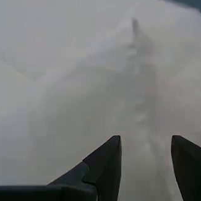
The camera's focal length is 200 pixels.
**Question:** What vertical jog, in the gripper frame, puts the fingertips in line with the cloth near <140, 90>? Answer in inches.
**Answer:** You need 0.5 inches up.

